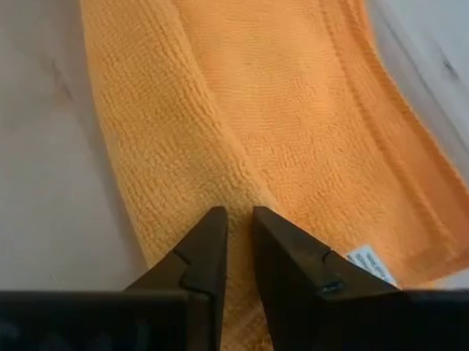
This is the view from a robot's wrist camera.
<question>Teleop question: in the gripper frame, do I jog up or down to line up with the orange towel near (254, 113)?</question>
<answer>Up</answer>
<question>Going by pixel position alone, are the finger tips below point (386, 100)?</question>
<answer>Yes</answer>
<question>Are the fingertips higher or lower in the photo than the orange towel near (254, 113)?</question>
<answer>Lower</answer>
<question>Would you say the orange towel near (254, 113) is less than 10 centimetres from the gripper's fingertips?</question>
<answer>Yes</answer>
